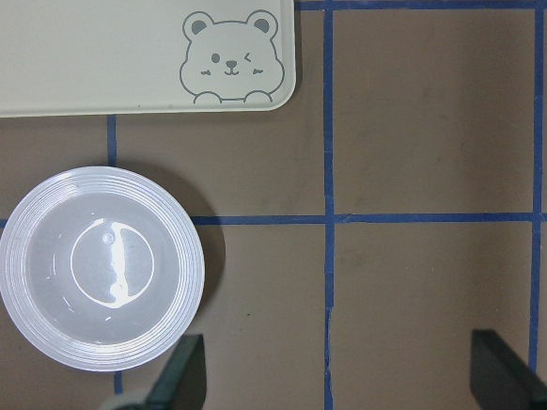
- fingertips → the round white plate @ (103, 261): 40.8 cm
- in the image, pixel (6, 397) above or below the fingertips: below
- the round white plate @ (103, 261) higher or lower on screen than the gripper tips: higher
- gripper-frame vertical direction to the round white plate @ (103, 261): down
